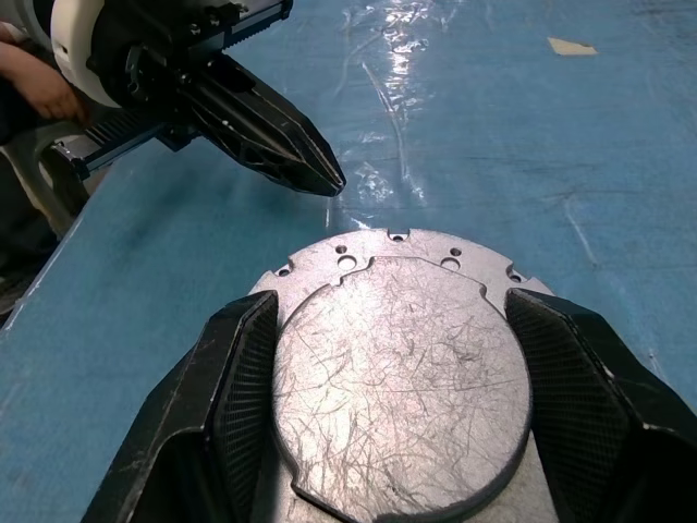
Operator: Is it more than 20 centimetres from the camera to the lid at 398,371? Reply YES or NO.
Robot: NO
